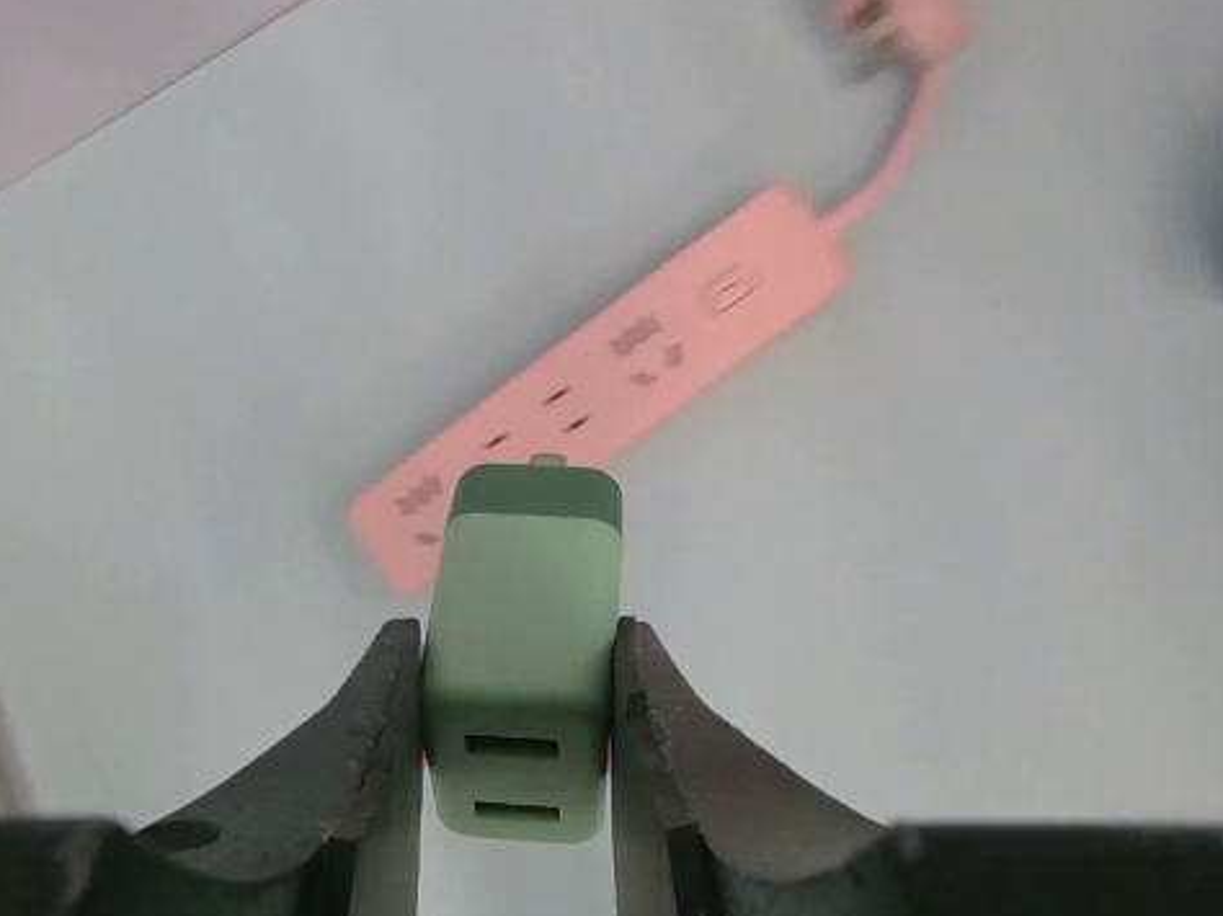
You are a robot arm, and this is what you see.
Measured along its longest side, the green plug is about 0.053 meters.
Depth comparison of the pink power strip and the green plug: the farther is the pink power strip.
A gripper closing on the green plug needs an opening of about 0.023 meters.
